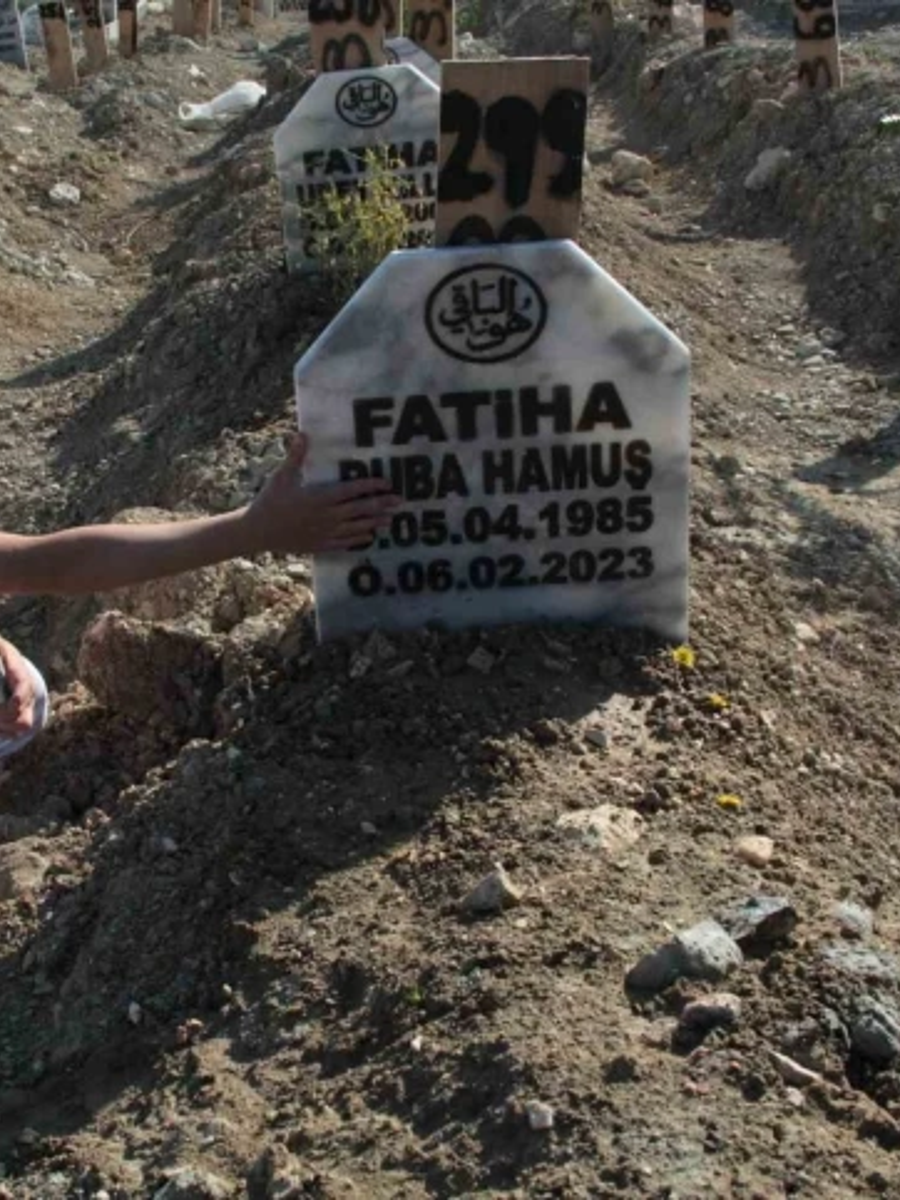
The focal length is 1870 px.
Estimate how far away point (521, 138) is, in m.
3.631
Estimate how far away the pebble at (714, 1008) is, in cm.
258.0
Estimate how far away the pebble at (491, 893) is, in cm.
291.6
